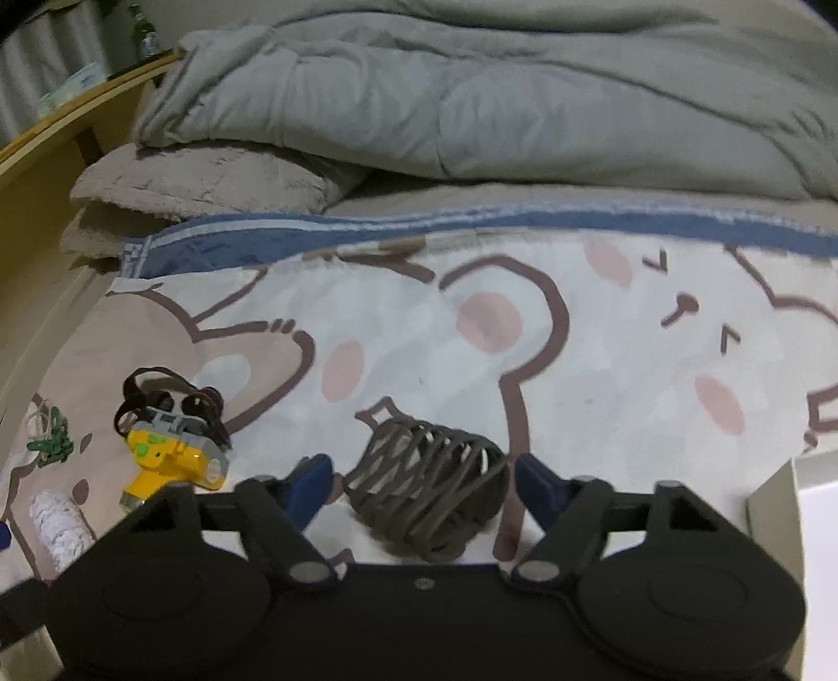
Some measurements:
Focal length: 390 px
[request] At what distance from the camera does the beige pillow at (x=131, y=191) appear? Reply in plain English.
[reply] The image puts the beige pillow at (x=131, y=191) at a depth of 35.7cm.
